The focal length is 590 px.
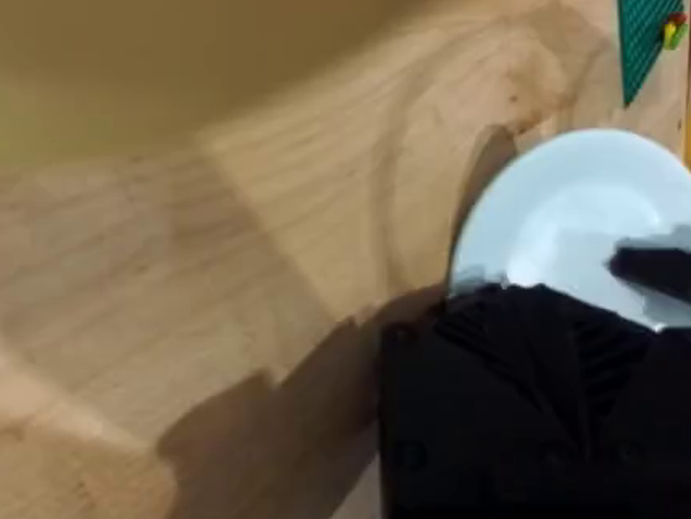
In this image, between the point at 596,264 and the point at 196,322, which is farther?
the point at 596,264

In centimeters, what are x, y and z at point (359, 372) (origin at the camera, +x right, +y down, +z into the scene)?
(0.4, 3.1, 16.4)

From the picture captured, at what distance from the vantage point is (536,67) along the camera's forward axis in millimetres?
241

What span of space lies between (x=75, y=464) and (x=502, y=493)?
75mm

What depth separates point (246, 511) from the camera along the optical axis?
0.444ft

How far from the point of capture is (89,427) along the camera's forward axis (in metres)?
0.103

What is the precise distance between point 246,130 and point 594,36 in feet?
0.796

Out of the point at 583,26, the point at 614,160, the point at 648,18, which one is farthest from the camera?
the point at 648,18

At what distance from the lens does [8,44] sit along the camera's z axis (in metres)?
0.087

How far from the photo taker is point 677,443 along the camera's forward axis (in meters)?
0.121

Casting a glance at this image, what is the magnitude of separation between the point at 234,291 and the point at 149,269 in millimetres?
21

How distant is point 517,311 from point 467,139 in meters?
0.064

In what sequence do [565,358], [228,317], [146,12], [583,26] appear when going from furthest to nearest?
[583,26] > [565,358] > [228,317] > [146,12]

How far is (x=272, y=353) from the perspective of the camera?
13.6cm

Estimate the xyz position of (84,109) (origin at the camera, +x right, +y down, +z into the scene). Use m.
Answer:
(-0.042, -0.024, 0.097)

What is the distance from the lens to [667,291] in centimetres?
20.5

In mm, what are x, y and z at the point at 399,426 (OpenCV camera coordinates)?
(12, 37, 131)

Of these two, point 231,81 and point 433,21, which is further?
point 433,21

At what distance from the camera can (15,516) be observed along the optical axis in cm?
9.5

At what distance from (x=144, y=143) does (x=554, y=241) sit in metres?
0.144

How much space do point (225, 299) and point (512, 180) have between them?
0.111 metres

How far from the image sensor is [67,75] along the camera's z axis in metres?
0.094
